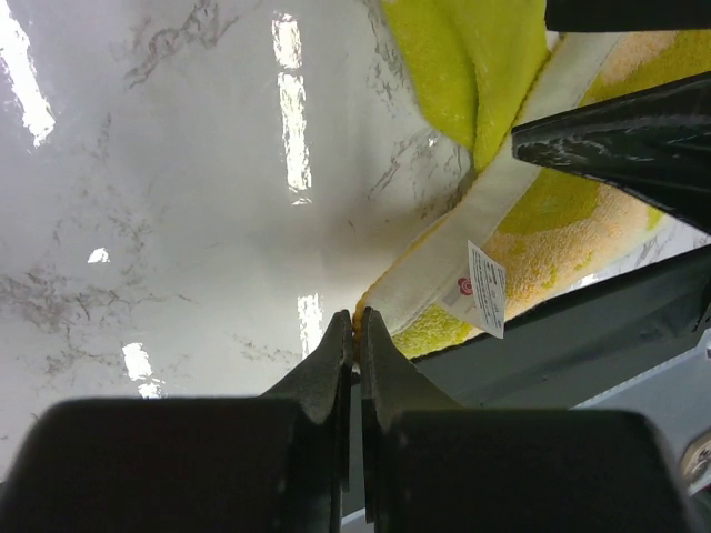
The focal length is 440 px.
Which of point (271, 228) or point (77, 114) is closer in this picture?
point (77, 114)

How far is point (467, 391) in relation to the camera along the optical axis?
27.4 centimetres

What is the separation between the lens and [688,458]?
59.9 cm

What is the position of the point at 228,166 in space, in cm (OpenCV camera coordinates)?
(-4.5, -3.5, 14.8)

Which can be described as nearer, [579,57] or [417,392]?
[417,392]

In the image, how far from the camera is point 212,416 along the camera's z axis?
0.110ft

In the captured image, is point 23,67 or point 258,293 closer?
point 23,67

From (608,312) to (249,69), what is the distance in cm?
28.9

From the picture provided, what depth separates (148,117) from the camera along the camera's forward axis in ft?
0.427

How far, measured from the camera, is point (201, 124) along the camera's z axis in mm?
138

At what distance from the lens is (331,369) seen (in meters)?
0.094

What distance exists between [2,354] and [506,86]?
0.662 feet

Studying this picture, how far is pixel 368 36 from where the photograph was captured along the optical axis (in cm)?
14.6

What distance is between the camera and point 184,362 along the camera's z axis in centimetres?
17.8

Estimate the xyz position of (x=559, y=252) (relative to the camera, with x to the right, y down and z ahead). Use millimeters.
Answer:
(82, -6, 180)

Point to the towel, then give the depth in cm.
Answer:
(533, 250), 17.6 cm

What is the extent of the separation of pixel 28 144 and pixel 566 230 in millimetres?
187

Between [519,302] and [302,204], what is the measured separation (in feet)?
0.316
